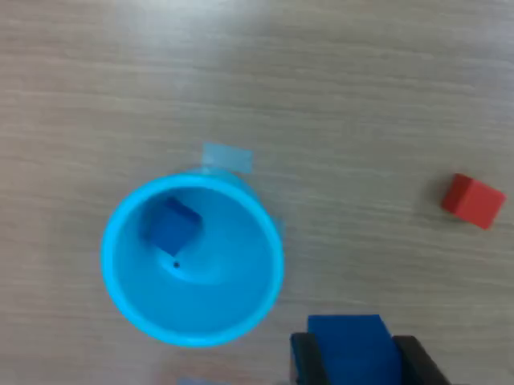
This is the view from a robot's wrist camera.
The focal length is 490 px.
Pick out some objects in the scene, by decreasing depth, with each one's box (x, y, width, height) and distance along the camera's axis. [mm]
light blue cup: [101, 168, 183, 179]; 333 mm
red cube: [442, 173, 64, 56]; 307 mm

